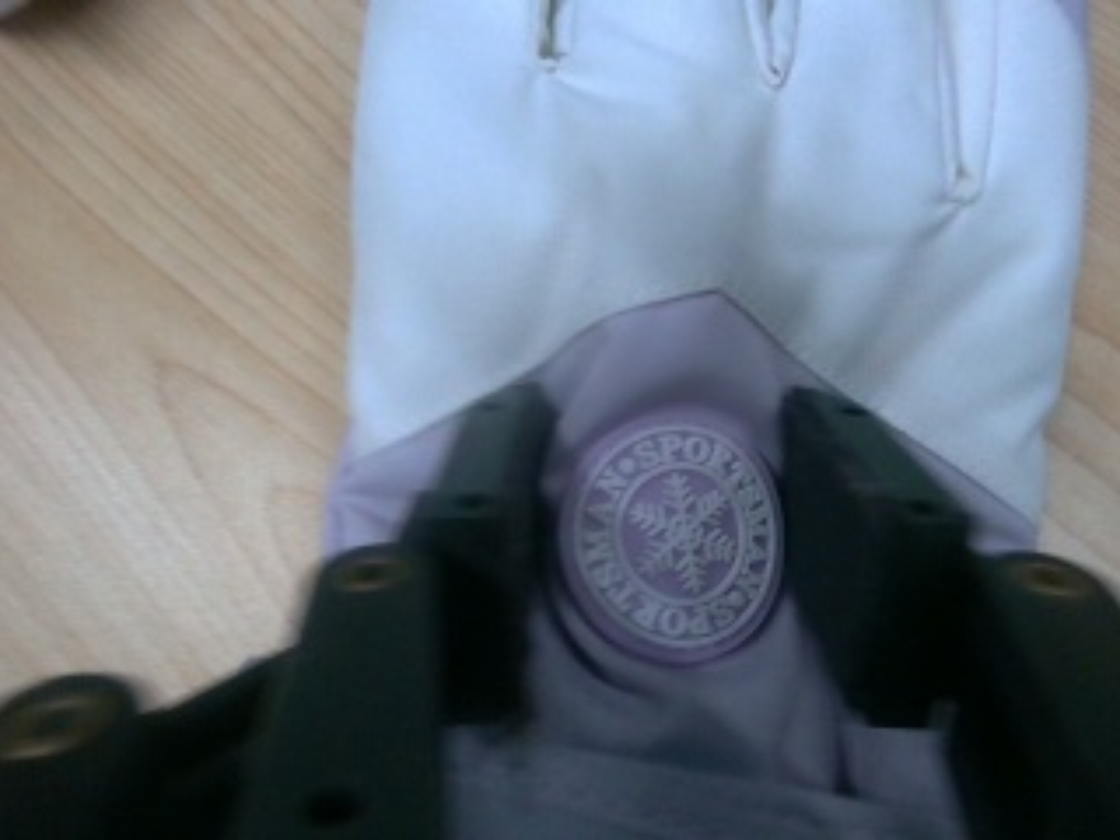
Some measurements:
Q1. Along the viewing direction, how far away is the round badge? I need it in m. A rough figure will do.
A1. The round badge sits about 0.09 m away.

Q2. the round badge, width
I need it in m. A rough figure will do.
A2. Around 0.03 m across.

